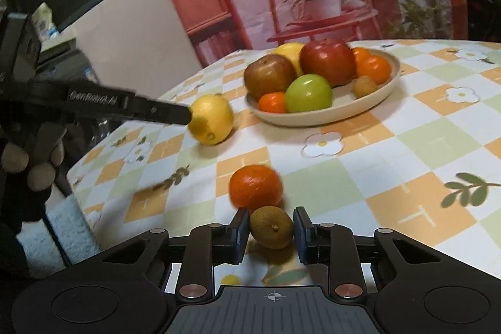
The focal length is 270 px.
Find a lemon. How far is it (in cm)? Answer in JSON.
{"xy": [211, 123], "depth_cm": 27.9}
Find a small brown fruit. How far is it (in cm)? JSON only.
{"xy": [270, 224], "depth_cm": 13.5}
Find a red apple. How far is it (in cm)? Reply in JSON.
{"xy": [328, 57], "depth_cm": 28.2}
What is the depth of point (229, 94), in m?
0.443
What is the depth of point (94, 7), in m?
1.007
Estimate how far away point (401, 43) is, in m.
0.407
